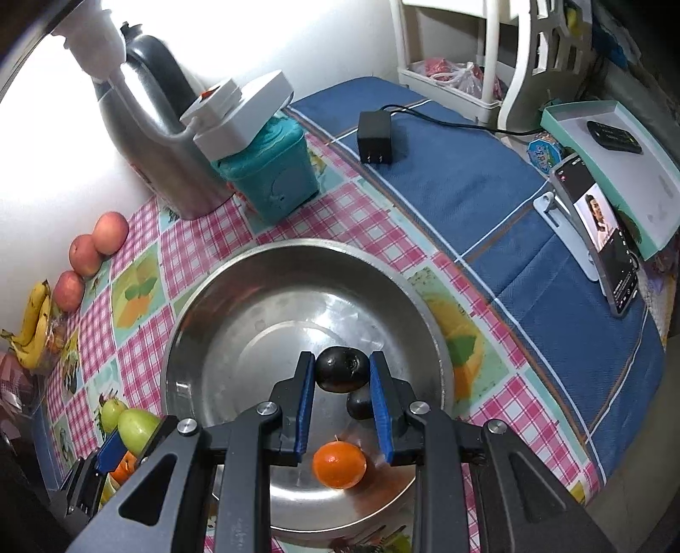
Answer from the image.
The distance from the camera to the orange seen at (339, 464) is 143 mm.
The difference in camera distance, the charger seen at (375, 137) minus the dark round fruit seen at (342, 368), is 127 mm.
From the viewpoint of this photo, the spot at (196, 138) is 166 mm away.
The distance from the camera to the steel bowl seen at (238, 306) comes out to 229 mm.
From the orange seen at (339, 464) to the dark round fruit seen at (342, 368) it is 84 mm.
